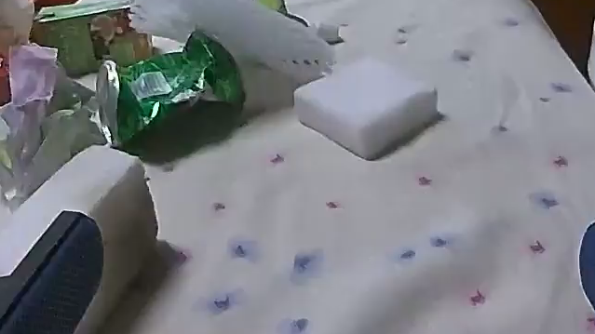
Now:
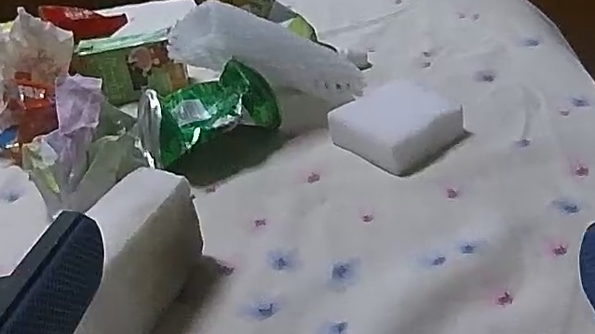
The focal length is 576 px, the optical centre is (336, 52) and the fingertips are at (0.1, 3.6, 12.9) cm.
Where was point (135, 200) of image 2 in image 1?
[87, 181]
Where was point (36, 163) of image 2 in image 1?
out of view
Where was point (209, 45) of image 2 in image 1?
[173, 15]
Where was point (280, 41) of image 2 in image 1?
[247, 13]
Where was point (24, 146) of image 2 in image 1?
out of view
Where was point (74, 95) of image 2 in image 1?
[28, 65]
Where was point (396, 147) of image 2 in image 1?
[365, 129]
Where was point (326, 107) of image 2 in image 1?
[293, 84]
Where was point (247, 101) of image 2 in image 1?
[210, 76]
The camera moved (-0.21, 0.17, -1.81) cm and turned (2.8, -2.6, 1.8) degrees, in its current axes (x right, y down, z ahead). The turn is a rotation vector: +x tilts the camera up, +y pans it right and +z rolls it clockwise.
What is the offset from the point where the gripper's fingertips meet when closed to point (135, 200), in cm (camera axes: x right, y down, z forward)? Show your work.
Same point in image 1: (87, 181)
Lens distortion: too large to triangulate
Estimated depth ≈ 21.9 cm
Right of the camera ≈ -8.2 cm
Down from the camera ≈ 6.0 cm
Offset = (right, down, depth) − fingertips = (-8.2, 6.0, 21.9) − (0.1, 3.6, 12.9) = (-8.3, 2.4, 9.0) cm
Between the fingers? no
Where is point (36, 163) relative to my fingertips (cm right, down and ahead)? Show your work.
Same point in image 1: out of view, so can't triangulate
Estimated depth ≈ 28.0 cm
Right of the camera ≈ -16.4 cm
Down from the camera ≈ 6.1 cm
Offset = (right, down, depth) − fingertips = (-16.4, 6.1, 28.0) − (0.1, 3.6, 12.9) = (-16.5, 2.5, 15.1) cm
Between the fingers? no
